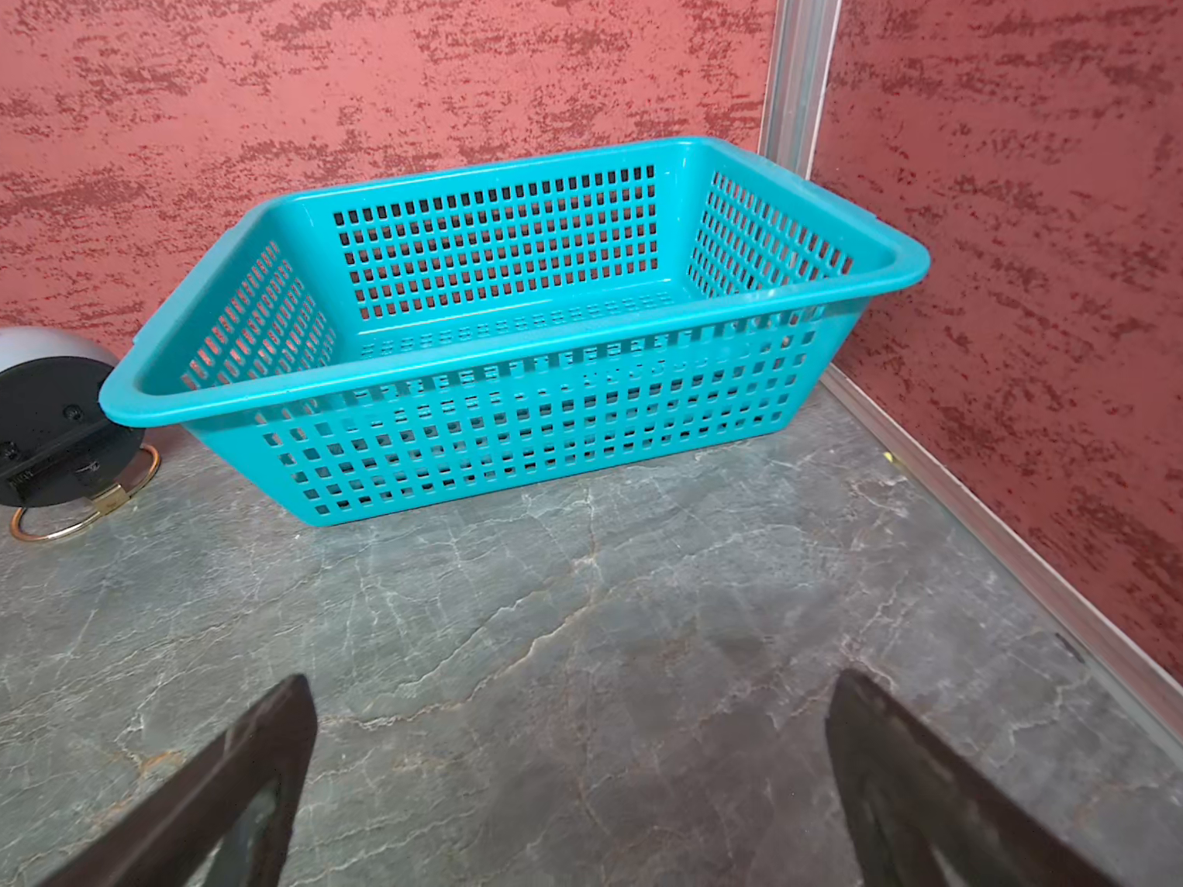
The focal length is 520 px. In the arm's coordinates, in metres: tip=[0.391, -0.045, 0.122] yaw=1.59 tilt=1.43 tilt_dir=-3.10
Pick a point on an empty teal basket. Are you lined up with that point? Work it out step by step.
Empty teal basket: pixel (521, 440)
Spot straight below the gripper: below the image
Error right in the image ≈ -0.029 m
Error up in the image ≈ 0.153 m
Image right, in the arm's axes = (cos(yaw), sin(yaw)) = (cos(1.59), sin(1.59)) = (-0.019, 1.000)
Image up, in the arm's axes = (-sin(yaw), cos(yaw)) = (-1.000, -0.019)
Move = error right * image right + error up * image up = -0.029 * (-0.019, 1.000) + 0.153 * (-1.000, -0.019) = (-0.152, -0.032) m
Goal = tip + move = (0.391, -0.045) + (-0.152, -0.032) = (0.239, -0.077) m
Length of the move = sqrt((-0.152)^2 + (-0.032)^2) = 0.155 m
Lined up (within 0.02 m)? 0.155 >= 0.02, so no
